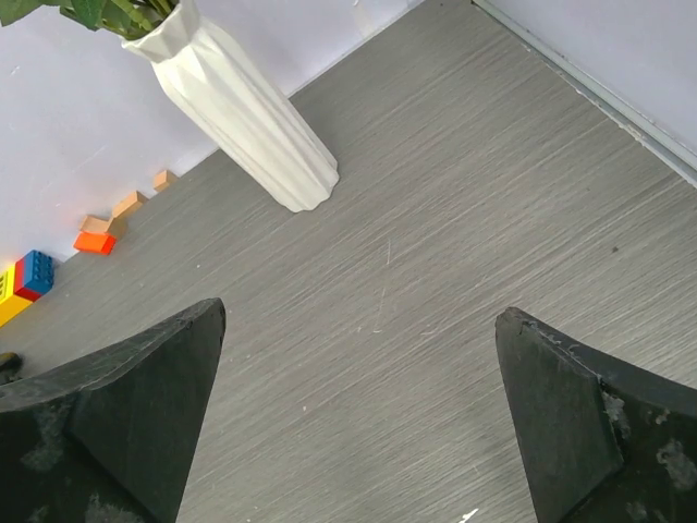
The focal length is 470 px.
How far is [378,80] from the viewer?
0.581m

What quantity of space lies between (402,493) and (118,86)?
573 mm

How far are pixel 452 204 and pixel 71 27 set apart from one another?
0.473 meters

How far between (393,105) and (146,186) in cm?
40.0

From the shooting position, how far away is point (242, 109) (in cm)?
41.8

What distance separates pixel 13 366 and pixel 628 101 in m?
0.741

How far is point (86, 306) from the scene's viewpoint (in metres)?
0.651

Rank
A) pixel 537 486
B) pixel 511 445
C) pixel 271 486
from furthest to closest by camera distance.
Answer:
pixel 271 486 > pixel 511 445 > pixel 537 486

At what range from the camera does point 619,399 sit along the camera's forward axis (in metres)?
0.077

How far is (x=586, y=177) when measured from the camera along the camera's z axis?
398 millimetres

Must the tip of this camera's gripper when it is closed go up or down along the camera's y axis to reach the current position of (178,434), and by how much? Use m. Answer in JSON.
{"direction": "down", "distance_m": 0.026}

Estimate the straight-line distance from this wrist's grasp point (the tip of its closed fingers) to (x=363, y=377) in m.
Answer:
0.276

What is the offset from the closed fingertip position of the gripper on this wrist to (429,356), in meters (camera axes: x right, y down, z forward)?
(0.066, 0.062, 0.243)

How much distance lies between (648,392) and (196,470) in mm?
456

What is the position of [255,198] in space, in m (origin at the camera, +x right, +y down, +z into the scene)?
(-0.115, -0.077, 0.588)

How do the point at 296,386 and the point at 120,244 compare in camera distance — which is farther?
the point at 120,244

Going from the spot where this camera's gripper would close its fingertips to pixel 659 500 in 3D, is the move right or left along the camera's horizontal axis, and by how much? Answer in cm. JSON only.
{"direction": "right", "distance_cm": 4.3}

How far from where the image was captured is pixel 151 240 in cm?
64.9

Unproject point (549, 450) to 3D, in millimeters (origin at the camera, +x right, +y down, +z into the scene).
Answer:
(46, 43, 105)

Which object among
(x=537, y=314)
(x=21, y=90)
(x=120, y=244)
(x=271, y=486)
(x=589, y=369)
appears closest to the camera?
(x=589, y=369)

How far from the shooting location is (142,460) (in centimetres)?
10.0

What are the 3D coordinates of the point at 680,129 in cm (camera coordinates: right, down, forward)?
(27.3, -10.9, 37.4)

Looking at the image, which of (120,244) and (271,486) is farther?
(120,244)

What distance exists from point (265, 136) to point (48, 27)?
12.14 inches

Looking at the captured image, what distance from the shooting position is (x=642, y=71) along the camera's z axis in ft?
1.241

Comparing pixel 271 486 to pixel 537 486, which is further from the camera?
pixel 271 486

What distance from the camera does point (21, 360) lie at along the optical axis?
2.166ft
